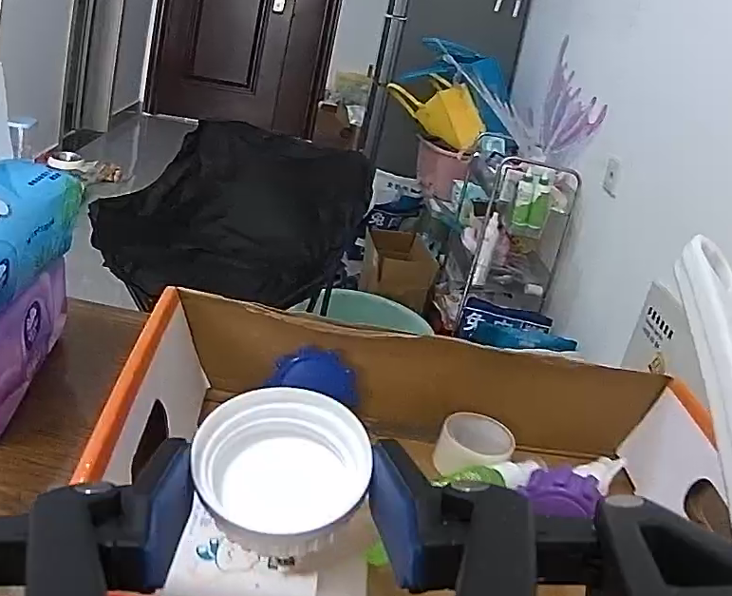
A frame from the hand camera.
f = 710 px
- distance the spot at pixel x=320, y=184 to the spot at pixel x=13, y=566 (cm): 154
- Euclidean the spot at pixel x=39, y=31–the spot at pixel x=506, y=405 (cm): 287
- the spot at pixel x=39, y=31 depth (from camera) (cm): 262
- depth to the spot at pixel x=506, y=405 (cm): 44
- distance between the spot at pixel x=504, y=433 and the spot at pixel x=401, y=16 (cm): 262
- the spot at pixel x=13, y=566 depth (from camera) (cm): 9
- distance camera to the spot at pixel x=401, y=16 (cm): 273
